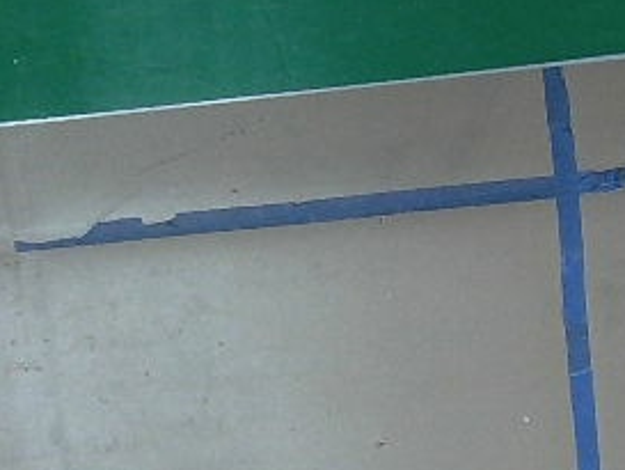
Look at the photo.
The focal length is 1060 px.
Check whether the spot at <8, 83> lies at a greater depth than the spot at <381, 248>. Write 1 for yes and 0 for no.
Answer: 0
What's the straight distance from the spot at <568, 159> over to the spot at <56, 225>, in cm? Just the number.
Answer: 23.4
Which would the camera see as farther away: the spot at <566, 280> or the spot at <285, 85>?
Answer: spot at <566, 280>
